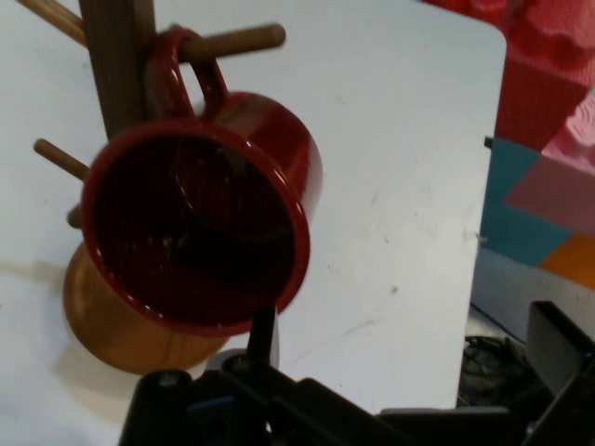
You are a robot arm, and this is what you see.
> What is the distance between pixel (412, 318) and pixel (153, 98), measured point to point, in cm? Round it.
33
> What depth does the camera see pixel (412, 318) at, in cm? Round it.
49
> From the camera's viewpoint, is pixel (390, 94) closer in than pixel (153, 98)?
nope
> quick q: pixel (422, 92) farther from cam than pixel (507, 127)?
nope
> Estimate how far from the lens pixel (461, 279) is. Give it in cm. Round it.
52
> Quick one: depth of pixel (255, 29), in cm? Round it.
22
> Say how far pixel (422, 92) is from pixel (390, 94). Give it in cm. Round it.
4
